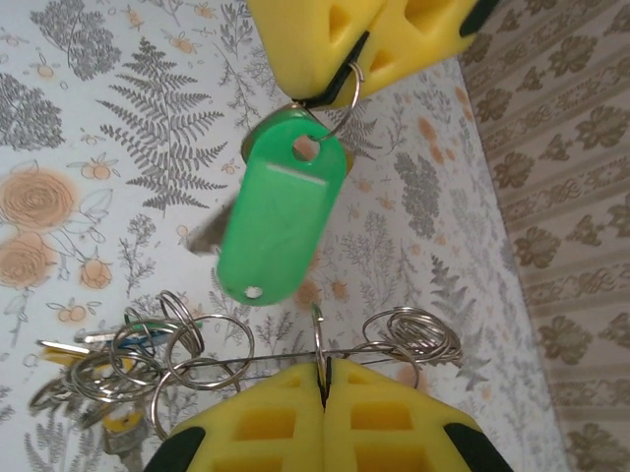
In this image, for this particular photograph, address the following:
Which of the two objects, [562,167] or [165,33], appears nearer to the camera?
[165,33]

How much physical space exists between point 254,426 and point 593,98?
2.297 feet

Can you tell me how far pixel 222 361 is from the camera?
0.26 meters

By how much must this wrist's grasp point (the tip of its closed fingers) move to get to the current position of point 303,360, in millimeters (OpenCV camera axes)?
(-13, 65, 215)

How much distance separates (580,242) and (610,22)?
336 millimetres

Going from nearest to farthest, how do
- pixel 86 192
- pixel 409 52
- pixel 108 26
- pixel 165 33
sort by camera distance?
pixel 409 52
pixel 86 192
pixel 108 26
pixel 165 33

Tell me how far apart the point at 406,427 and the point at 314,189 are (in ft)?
0.17

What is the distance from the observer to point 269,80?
1.310 ft

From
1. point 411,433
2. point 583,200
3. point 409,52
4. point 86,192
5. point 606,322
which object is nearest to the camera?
point 411,433

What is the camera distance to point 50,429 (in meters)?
0.20

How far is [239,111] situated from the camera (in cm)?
36.0

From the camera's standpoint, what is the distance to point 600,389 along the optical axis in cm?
50.2

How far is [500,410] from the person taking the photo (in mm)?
438

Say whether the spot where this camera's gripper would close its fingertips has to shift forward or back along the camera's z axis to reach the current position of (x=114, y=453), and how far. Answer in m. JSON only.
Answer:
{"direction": "forward", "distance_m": 0.121}

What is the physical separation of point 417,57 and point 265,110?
12.42 inches

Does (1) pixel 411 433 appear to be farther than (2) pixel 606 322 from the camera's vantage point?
No

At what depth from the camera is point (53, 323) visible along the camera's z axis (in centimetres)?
21.9

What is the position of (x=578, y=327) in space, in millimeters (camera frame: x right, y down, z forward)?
(366, 130, 535)

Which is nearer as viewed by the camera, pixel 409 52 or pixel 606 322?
pixel 409 52

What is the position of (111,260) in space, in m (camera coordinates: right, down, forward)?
(-0.135, 0.016, 0.249)

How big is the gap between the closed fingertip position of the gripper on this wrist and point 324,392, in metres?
0.02

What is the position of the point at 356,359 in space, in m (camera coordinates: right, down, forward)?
(0.034, 0.110, 0.340)

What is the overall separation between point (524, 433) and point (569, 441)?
5.07 inches

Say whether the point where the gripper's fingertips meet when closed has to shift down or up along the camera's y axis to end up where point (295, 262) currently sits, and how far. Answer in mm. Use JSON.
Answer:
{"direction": "up", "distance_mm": 29}

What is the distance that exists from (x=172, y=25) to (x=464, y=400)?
0.47 meters

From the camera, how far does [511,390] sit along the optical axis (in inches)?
18.28

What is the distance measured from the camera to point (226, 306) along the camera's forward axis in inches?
11.25
